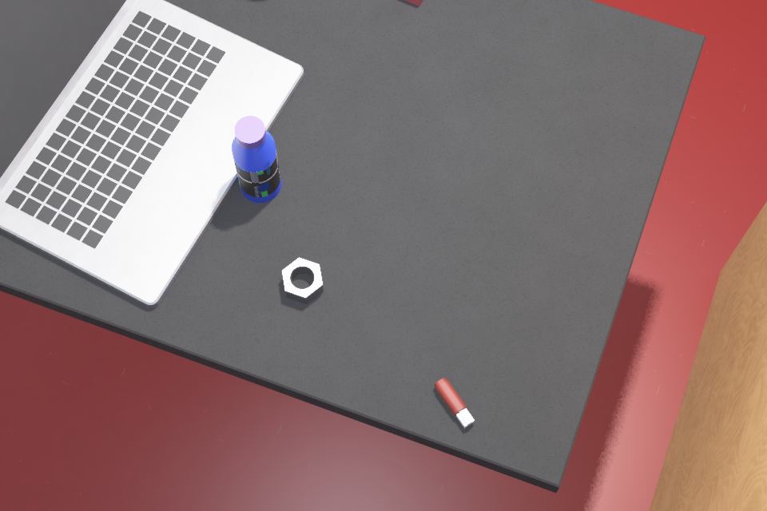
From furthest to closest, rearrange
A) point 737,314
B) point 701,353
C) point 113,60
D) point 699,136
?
1. point 699,136
2. point 701,353
3. point 737,314
4. point 113,60

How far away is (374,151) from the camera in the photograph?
1.417 metres

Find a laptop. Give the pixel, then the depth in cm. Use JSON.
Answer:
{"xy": [124, 132], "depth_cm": 141.1}

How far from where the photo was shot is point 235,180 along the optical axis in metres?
1.396

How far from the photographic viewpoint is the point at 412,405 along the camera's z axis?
1314 mm

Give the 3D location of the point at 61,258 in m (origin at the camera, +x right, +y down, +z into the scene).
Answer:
(-0.330, 0.003, 1.359)

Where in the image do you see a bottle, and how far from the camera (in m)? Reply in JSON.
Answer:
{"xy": [256, 160], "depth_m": 1.307}

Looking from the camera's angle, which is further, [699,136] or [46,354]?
[699,136]

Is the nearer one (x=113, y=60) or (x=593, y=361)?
(x=593, y=361)

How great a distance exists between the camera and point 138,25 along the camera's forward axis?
4.791 ft

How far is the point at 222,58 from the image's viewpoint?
1445 mm

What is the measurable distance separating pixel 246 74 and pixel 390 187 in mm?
203

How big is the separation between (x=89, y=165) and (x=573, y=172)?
51.2cm

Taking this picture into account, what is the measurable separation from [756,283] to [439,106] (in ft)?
1.562

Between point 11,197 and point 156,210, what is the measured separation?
0.153m

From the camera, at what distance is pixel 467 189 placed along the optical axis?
1.401 m

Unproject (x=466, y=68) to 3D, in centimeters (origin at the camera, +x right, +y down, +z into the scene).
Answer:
(9.1, -20.6, 145.5)

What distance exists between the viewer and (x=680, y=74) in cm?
145.2

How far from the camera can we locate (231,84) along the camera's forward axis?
4.703 ft
